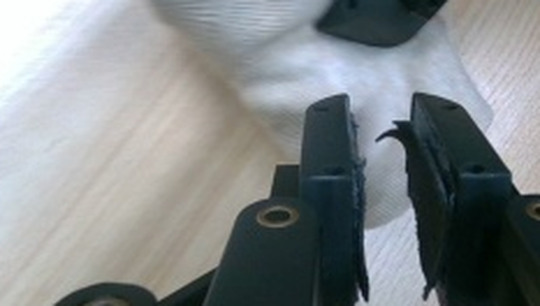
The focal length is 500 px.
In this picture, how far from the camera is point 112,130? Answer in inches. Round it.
5 in
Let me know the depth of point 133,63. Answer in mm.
134 mm
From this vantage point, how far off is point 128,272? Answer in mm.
130 mm
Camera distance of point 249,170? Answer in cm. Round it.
14 cm
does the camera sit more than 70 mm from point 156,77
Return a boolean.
true
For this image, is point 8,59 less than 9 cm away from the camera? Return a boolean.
false
